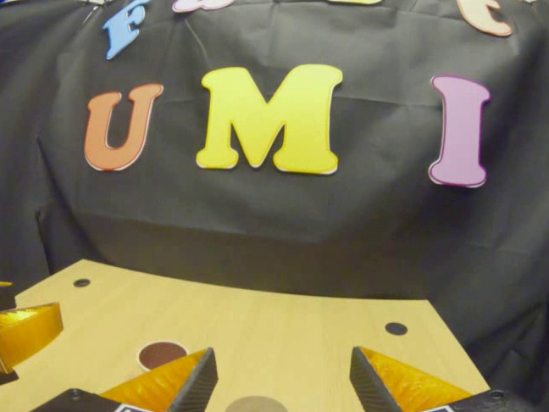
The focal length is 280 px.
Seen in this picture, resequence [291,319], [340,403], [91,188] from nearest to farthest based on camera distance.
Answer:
1. [340,403]
2. [291,319]
3. [91,188]

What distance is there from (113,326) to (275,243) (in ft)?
1.54

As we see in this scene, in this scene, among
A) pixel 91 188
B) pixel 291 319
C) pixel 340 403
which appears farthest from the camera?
pixel 91 188

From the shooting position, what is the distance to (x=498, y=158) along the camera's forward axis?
53.2cm

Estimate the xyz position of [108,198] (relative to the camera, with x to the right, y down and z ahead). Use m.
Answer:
(-0.546, -0.040, 0.781)

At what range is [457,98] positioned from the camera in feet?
1.78

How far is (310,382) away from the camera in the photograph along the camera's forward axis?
1.149 ft

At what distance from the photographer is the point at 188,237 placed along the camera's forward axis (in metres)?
0.74

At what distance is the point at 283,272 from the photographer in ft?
2.31

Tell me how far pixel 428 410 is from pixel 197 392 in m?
0.10

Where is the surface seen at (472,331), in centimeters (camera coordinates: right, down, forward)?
(61.6, 42.8, 59.4)

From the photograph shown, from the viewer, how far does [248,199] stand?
0.69m

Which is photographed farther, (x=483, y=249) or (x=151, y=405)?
(x=483, y=249)

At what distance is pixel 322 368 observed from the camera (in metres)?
0.39

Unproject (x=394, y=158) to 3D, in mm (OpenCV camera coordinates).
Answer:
(288, -135, 608)

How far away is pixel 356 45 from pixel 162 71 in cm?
56.6

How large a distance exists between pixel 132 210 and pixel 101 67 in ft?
2.17

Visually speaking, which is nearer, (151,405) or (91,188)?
(151,405)

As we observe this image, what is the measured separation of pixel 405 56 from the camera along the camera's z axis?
56.7cm

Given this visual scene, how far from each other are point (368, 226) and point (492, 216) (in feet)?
1.18

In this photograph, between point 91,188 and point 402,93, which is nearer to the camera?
point 402,93

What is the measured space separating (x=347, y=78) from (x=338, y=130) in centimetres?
16.8

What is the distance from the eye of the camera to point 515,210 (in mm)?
531
